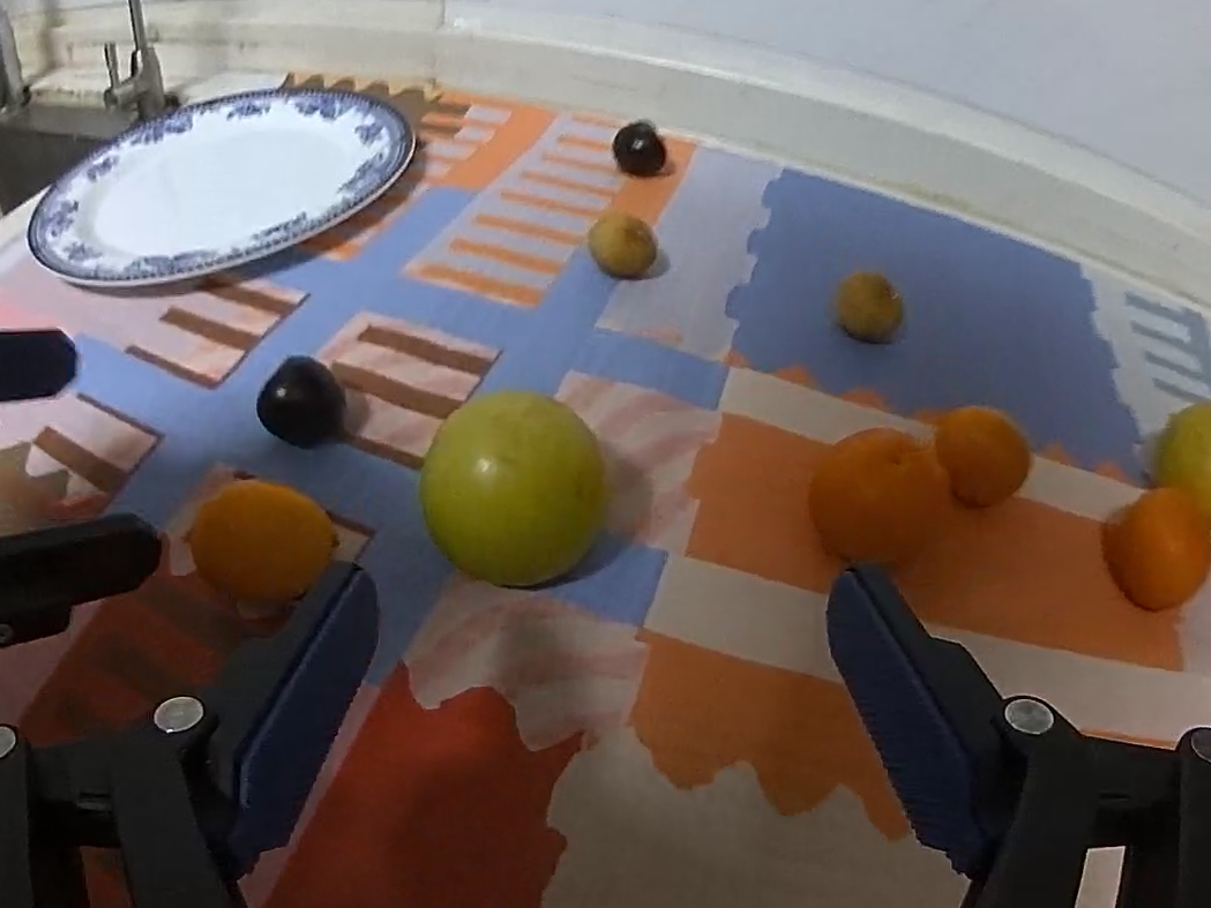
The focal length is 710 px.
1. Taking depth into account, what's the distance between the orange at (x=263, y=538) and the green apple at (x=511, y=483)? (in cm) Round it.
6
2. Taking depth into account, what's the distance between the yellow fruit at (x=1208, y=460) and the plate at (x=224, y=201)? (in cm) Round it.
45
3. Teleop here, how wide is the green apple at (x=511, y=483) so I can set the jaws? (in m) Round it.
0.05
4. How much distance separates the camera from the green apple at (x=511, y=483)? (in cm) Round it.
16
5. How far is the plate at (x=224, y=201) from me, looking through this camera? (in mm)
314
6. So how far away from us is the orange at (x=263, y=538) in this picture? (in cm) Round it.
15
